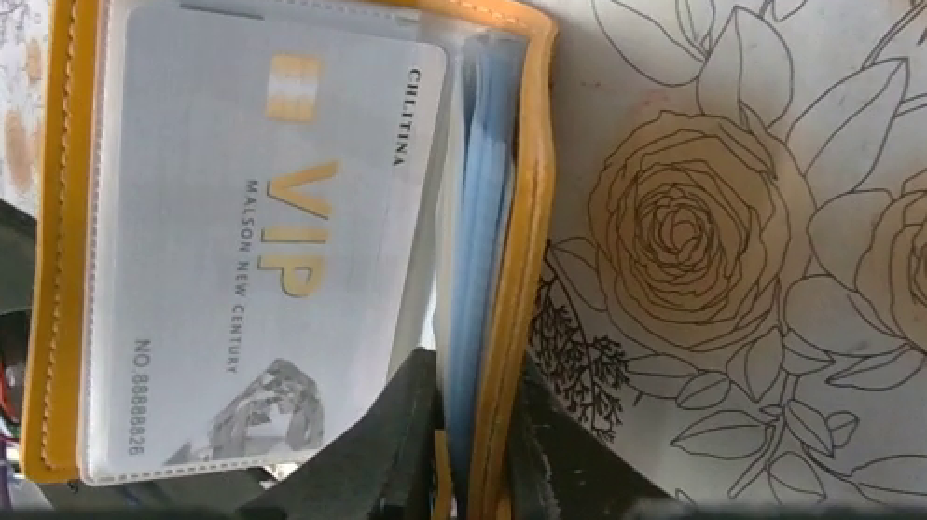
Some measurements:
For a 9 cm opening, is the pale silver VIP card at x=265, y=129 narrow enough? yes
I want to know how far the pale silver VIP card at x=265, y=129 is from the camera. roughly 13.6 cm
